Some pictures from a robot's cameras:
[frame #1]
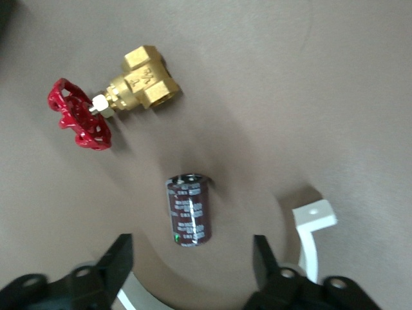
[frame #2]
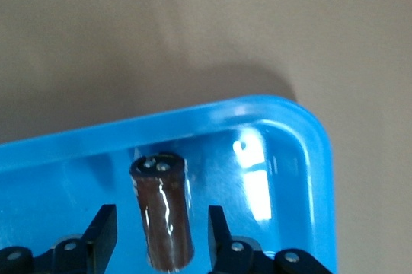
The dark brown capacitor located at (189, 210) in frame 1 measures 1.1 in across.
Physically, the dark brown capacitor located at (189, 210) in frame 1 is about 2.0 in in length.
